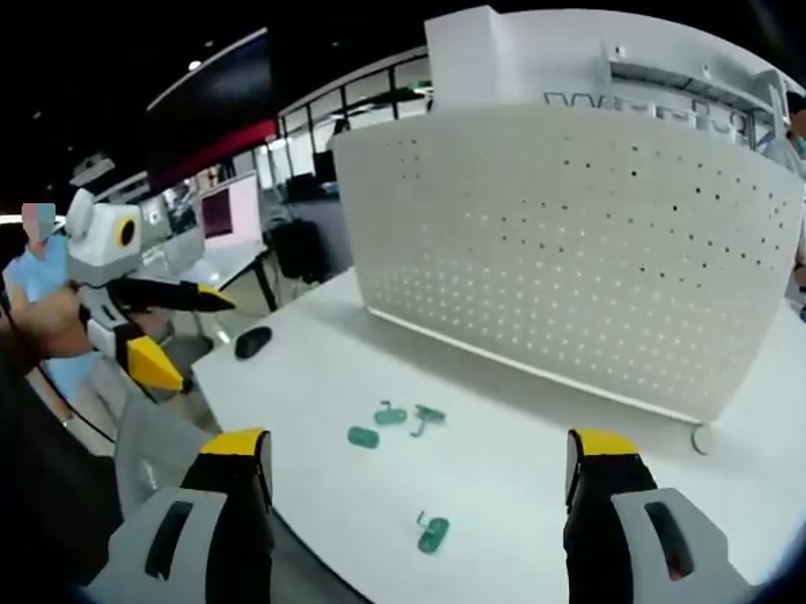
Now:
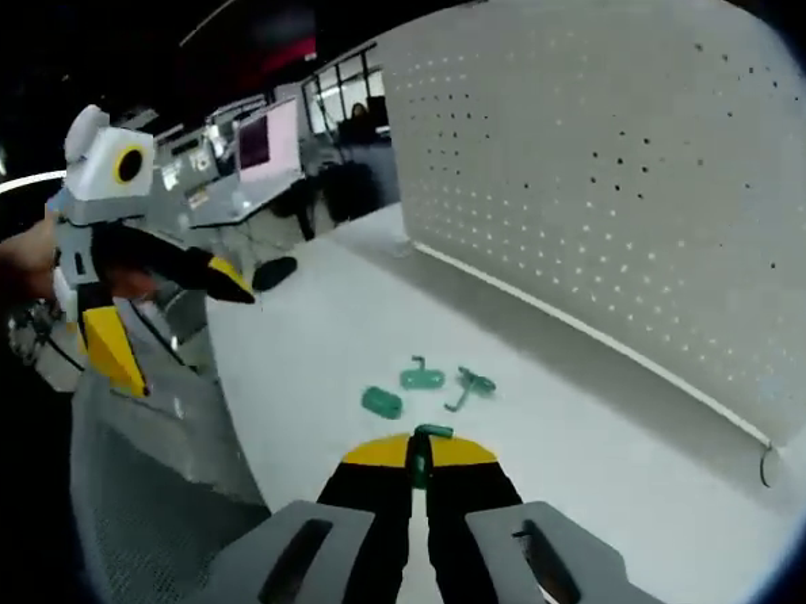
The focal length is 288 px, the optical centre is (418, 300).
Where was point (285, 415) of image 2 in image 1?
[288, 456]
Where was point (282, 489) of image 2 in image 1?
[297, 512]
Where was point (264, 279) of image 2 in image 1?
[245, 348]
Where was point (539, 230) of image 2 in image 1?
[467, 295]
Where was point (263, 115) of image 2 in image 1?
[224, 188]
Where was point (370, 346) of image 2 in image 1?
[346, 397]
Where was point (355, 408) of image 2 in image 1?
[345, 442]
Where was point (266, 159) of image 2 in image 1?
[229, 230]
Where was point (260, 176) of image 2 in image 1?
[225, 247]
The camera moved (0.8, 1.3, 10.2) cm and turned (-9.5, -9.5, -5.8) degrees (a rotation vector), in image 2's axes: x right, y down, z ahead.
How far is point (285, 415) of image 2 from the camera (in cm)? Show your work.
Same point in image 1: (288, 456)
Lens distortion: too large to triangulate
Depth ≈ 26.7 cm
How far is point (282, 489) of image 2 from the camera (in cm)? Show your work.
Same point in image 1: (297, 512)
Lens distortion: too large to triangulate
Depth ≈ 19.9 cm
